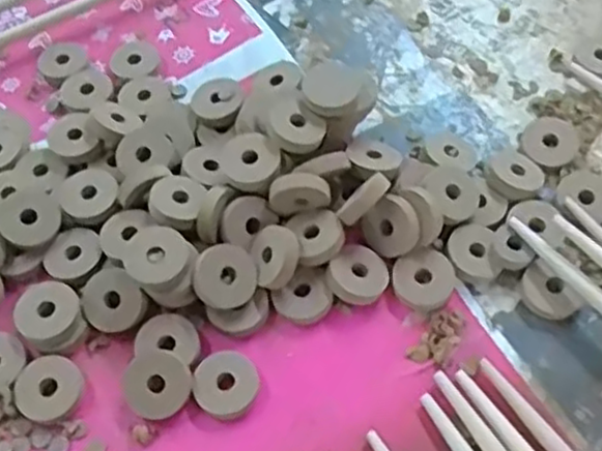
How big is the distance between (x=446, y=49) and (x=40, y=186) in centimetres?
29.0

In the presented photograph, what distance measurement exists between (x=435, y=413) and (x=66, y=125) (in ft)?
0.952

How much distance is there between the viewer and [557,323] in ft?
1.376

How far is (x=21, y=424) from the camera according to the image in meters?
0.396

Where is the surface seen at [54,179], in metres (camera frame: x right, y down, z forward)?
(-0.154, -0.029, 0.468)

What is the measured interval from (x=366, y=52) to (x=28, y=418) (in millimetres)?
321

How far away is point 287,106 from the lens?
17.37 inches

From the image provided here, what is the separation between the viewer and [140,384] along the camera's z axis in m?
0.395

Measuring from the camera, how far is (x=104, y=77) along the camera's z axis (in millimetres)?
515

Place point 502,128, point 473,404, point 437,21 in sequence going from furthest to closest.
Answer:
point 437,21 → point 502,128 → point 473,404

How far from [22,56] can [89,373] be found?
0.250 meters

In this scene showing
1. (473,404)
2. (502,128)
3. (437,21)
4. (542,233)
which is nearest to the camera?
(473,404)

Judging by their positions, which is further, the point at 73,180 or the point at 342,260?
the point at 73,180

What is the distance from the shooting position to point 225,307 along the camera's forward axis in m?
0.411

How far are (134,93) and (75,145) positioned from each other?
0.058 meters

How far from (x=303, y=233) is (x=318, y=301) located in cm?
4.0

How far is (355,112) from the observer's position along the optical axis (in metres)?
0.451

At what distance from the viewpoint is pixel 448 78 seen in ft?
1.689

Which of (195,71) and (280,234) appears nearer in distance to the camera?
(280,234)

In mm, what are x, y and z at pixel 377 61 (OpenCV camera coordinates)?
(54, -115, 521)

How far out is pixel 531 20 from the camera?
53.7cm

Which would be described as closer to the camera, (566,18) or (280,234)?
(280,234)

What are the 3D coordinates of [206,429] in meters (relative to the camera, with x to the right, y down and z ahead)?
(-0.049, 0.107, 0.392)
